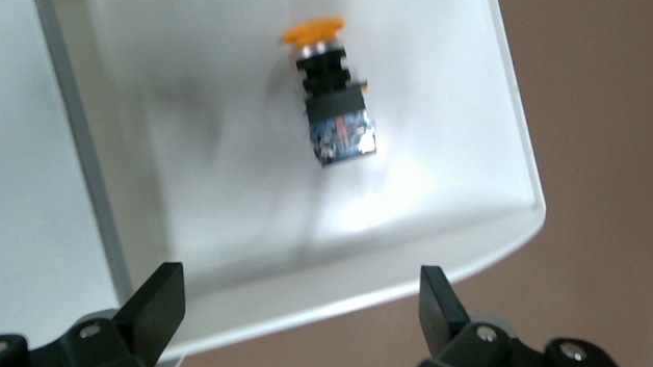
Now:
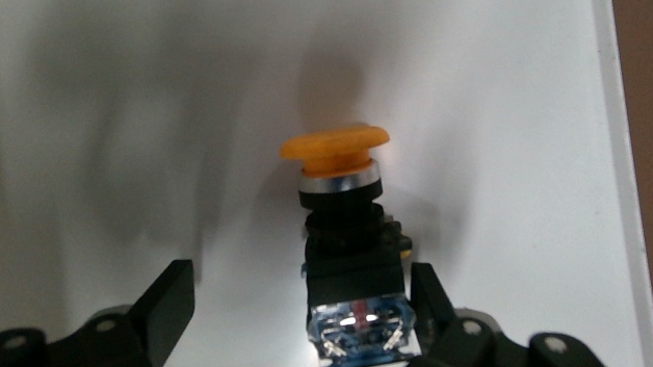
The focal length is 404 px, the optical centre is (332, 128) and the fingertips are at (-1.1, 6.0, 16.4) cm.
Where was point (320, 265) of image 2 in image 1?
[313, 101]
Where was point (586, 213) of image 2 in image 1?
[483, 73]
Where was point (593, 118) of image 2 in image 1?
[480, 10]
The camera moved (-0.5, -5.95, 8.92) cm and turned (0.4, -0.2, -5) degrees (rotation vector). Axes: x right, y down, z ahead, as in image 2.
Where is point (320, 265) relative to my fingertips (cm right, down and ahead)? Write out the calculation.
In image 1: (313, 101)
Lens distortion: small
Corrected for the turn = (313, 101) rotated by (-0.4, 0.2, 5) degrees = (317, 102)
Shift in y = 102 - 265 = -163 px
Pixels from centre = 102 - 128 = -26 px
Depth = (focal length * move down - pixels from centre * move ahead) / shift = (404 * (-5.95) - (-26) * 8.92) / (-163) = (-2403.8 - (-231.92)) / (-163) = -2171.88 / (-163) = 13.3 cm
Right of the camera = (x - centre x) * depth / focal length = (320 - 332) * 13.3 / 404 = -0.4 cm
Down from the camera = (y - centre y) * depth / focal length = (265 - 128) * 13.3 / 404 = 4.5 cm
Offset = (right, down, depth) - fingertips = (-0.4, 4.5, 13.3) - (-1.1, 6.0, 16.4) = (0.7, -1.5, -3.1) cm
Would the fingertips close on that exact spot? maybe
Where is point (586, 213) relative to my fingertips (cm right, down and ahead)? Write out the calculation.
In image 1: (483, 73)
Lens distortion: small
Corrected for the turn = (483, 73) rotated by (-0.4, 0.2, 5) degrees = (489, 89)
Shift in y = 89 - 213 = -124 px
Pixels from centre = 89 - 128 = -39 px
Depth = (focal length * move down - pixels from centre * move ahead) / shift = (404 * (-5.95) - (-39) * 8.92) / (-124) = (-2403.8 - (-347.88)) / (-124) = -2055.92 / (-124) = 16.6 cm
Right of the camera = (x - centre x) * depth / focal length = (586 - 332) * 16.6 / 404 = 10.4 cm
Down from the camera = (y - centre y) * depth / focal length = (213 - 128) * 16.6 / 404 = 3.5 cm
Offset = (right, down, depth) - fingertips = (10.4, 3.5, 16.6) - (-1.1, 6.0, 16.4) = (11.5, -2.5, 0.2) cm
Would the fingertips close on that exact spot? no
